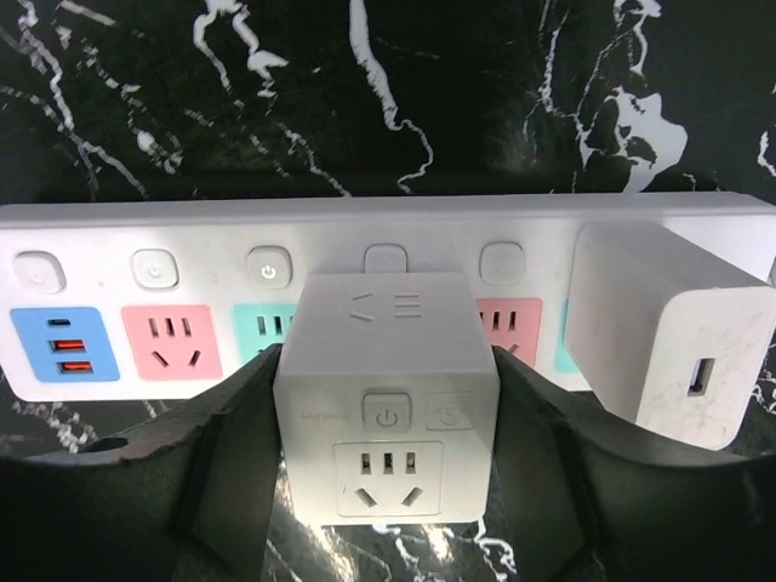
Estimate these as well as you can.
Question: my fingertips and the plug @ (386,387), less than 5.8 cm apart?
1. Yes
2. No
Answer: 1.

